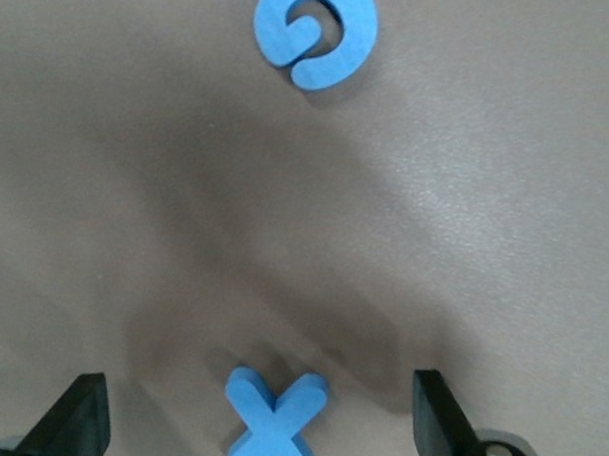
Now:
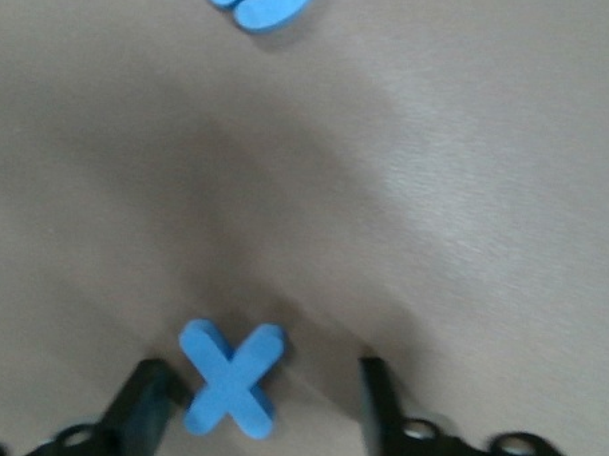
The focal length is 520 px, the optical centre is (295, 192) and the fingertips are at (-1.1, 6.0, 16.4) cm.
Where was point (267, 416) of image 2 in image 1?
out of view
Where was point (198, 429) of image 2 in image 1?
out of view
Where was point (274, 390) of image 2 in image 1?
[315, 439]
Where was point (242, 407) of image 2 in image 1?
[284, 455]
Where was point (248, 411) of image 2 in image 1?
out of view
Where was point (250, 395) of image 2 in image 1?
[292, 444]
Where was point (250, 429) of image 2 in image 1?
out of view
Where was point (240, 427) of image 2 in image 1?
out of view
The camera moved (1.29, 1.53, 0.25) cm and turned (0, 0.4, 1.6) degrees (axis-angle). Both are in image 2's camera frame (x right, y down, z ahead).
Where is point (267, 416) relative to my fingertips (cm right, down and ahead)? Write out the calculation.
Same point in image 1: out of view, so can't triangulate
Depth by eye ≈ 14.6 cm
Right of the camera = (x - centre x) · depth / focal length = (267 - 295) · 14.6 / 520 = -0.8 cm
Down from the camera = (y - centre y) · depth / focal length = (416 - 192) · 14.6 / 520 = 6.3 cm
Offset = (right, down, depth) - fingertips = (-0.8, 6.3, 14.6) - (-1.1, 6.0, 16.4) = (0.3, 0.3, -1.8) cm
Between the fingers? yes
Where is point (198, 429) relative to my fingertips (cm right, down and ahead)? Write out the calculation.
Same point in image 1: out of view, so can't triangulate
Depth by eye ≈ 14.6 cm
Right of the camera = (x - centre x) · depth / focal length = (198 - 295) · 14.6 / 520 = -2.7 cm
Down from the camera = (y - centre y) · depth / focal length = (429 - 192) · 14.6 / 520 = 6.7 cm
Offset = (right, down, depth) - fingertips = (-2.7, 6.7, 14.6) - (-1.1, 6.0, 16.4) = (-1.6, 0.7, -1.8) cm
Between the fingers? yes
